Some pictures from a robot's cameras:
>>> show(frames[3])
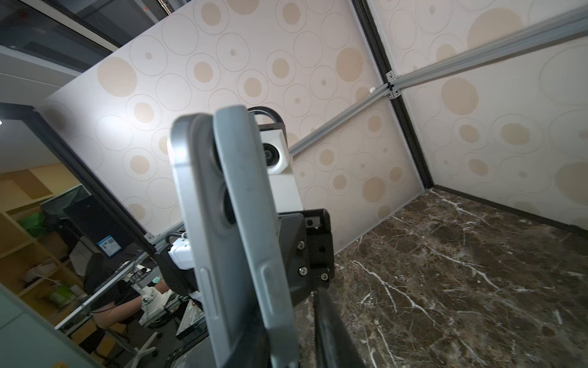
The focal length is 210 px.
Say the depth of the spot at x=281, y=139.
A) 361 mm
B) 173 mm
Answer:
B
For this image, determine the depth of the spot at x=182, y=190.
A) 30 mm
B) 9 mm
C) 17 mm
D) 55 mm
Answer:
D
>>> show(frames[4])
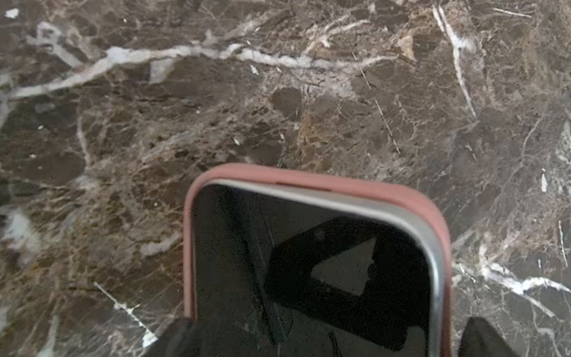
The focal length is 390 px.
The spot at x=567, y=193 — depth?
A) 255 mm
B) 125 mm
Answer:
A
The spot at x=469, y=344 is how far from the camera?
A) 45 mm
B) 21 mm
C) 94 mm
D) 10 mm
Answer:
C
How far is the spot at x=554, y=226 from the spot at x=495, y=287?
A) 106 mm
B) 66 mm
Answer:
B
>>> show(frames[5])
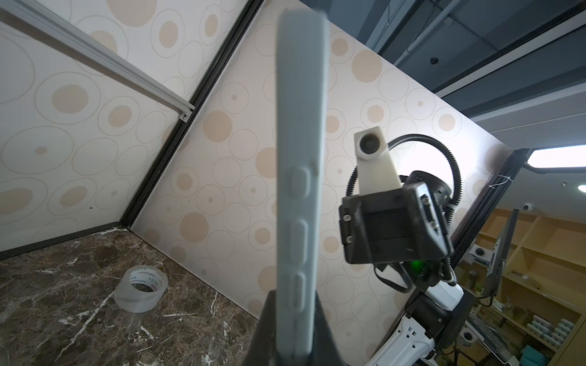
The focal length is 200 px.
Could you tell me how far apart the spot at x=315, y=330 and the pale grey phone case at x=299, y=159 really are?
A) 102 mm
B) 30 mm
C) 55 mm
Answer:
C
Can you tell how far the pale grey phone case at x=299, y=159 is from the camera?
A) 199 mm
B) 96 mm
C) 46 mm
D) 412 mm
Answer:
C
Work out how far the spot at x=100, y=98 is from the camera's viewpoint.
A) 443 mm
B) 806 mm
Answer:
A
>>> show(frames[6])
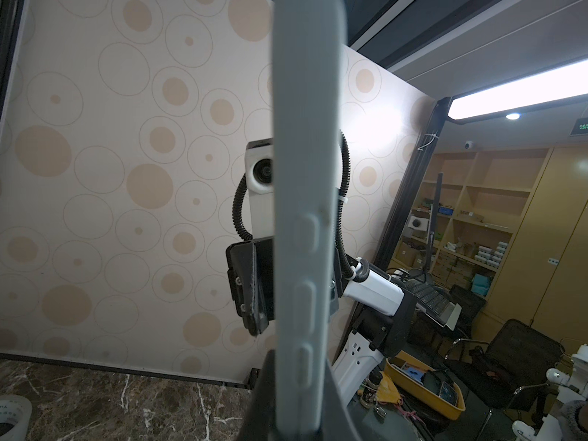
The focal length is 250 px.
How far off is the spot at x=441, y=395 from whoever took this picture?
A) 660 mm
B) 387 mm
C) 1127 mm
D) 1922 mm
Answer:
C
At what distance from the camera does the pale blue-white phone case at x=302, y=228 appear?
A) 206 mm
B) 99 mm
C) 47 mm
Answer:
C
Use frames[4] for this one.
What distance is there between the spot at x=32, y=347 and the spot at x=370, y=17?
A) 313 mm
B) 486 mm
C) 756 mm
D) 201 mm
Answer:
D
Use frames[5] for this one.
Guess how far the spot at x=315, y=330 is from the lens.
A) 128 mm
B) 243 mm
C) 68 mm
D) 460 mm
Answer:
C
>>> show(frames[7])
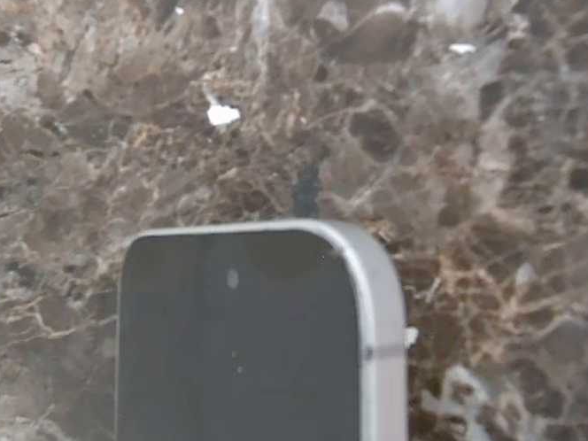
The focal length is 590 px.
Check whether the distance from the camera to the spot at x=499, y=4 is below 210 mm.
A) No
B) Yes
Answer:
B
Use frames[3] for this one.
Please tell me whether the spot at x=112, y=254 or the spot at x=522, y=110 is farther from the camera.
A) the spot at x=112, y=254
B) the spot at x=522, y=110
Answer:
A
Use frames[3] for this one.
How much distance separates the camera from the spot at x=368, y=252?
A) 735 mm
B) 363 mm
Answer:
A
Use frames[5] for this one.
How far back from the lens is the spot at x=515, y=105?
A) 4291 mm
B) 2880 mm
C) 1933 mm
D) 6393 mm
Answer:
C
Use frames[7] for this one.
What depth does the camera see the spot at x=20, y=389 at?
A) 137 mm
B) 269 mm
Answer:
A
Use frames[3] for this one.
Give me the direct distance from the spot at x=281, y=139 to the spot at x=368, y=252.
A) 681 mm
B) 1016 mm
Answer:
A
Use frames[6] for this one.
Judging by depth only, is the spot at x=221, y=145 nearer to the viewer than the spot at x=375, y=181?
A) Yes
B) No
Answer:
A
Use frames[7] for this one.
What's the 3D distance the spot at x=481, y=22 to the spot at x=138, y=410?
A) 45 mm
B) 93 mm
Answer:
B
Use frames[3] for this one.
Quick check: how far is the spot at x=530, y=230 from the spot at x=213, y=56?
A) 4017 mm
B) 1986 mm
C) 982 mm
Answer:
C
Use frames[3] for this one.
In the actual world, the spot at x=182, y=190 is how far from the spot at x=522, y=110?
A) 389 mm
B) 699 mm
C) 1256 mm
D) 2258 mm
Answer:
B
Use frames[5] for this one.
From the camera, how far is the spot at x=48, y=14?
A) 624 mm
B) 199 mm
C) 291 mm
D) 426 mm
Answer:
C
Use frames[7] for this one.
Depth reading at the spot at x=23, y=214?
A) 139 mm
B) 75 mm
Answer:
A
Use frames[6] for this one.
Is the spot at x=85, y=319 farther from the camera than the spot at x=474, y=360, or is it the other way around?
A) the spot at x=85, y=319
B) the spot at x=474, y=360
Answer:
B
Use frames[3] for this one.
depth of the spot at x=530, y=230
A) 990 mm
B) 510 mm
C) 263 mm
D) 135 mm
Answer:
B
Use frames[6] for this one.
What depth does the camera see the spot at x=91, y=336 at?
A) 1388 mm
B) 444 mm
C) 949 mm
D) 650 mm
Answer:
D
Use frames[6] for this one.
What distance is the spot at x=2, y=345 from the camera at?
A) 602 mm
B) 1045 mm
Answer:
A
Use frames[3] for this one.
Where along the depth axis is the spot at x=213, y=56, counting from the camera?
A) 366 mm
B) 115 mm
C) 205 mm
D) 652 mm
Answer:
D
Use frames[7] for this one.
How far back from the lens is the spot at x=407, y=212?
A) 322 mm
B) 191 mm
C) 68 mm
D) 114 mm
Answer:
D
